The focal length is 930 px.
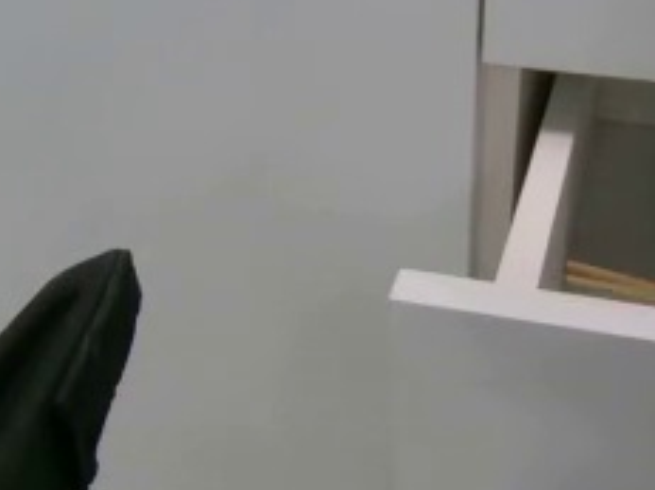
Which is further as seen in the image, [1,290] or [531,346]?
[1,290]

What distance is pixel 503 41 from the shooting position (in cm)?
44.8

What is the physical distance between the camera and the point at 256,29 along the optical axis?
48.7cm

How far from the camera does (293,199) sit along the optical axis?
540 mm

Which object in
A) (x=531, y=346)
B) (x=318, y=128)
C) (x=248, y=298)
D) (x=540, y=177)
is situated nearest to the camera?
(x=531, y=346)

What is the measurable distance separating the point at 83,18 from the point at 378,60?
161 mm

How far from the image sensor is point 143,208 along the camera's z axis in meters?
0.581

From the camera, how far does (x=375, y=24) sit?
46.4 centimetres

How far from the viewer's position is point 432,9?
451 mm

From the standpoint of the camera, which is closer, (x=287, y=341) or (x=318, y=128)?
(x=318, y=128)

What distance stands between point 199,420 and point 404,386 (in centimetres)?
35.8

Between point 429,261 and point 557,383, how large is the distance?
0.212 m

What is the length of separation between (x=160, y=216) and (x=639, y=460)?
0.341m

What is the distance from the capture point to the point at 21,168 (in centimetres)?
59.4

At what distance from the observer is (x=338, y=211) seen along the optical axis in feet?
1.755

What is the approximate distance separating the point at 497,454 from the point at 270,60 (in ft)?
0.802

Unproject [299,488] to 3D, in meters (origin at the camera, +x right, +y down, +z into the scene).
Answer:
(-0.022, 0.185, 0.693)

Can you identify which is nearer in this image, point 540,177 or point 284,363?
point 540,177

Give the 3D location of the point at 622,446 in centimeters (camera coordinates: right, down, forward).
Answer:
(11.1, 7.6, 33.5)

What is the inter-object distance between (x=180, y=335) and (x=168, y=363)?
0.108ft

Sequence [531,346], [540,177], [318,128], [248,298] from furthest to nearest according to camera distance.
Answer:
[248,298] > [318,128] > [540,177] > [531,346]

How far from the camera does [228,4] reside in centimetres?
48.4

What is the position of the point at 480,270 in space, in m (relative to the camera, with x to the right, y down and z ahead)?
(0.089, 0.015, 0.534)
